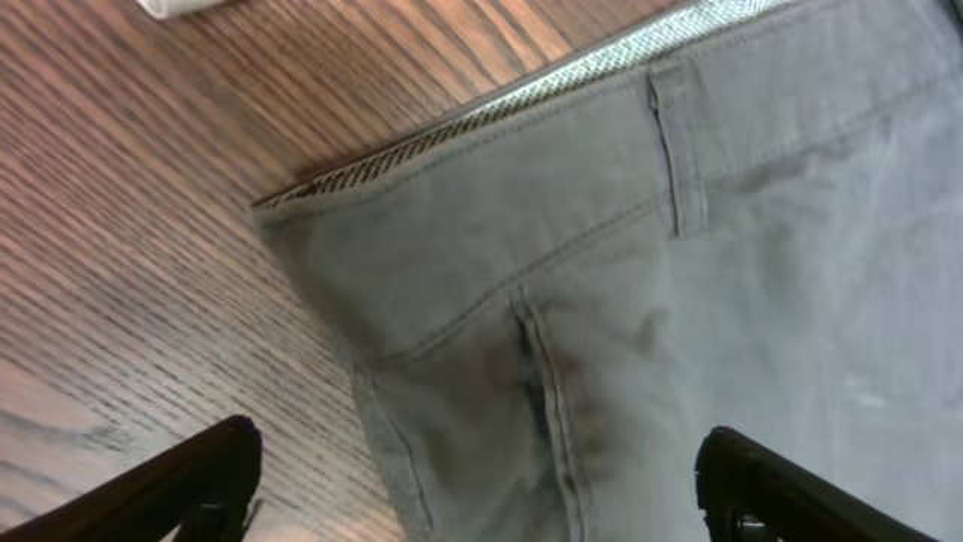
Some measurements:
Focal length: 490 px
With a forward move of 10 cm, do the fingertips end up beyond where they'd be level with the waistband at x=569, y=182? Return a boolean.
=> True
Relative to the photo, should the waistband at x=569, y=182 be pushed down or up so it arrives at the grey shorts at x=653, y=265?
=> Down
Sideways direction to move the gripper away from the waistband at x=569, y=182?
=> Left
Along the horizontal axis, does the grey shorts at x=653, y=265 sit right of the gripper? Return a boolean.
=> True
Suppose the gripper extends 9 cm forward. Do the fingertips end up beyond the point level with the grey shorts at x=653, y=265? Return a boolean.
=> True
